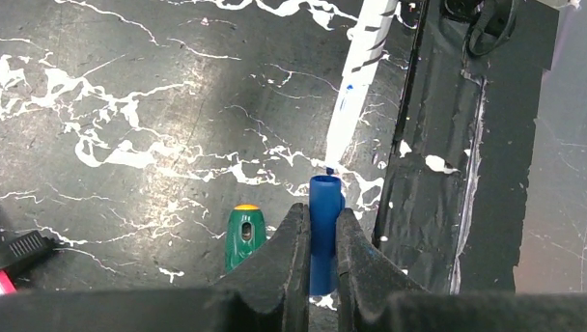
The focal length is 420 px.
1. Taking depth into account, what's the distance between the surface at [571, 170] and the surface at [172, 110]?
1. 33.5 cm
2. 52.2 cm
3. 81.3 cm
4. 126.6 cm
1
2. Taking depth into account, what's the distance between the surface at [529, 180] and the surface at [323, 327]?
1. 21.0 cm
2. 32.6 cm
1
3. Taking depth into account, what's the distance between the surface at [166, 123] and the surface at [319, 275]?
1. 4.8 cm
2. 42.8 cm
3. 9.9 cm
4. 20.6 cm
4
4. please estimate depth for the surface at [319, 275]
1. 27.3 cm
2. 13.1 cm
2
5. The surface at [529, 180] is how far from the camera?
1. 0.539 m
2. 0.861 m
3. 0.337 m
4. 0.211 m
3
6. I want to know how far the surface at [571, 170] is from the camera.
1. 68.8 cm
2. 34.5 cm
2
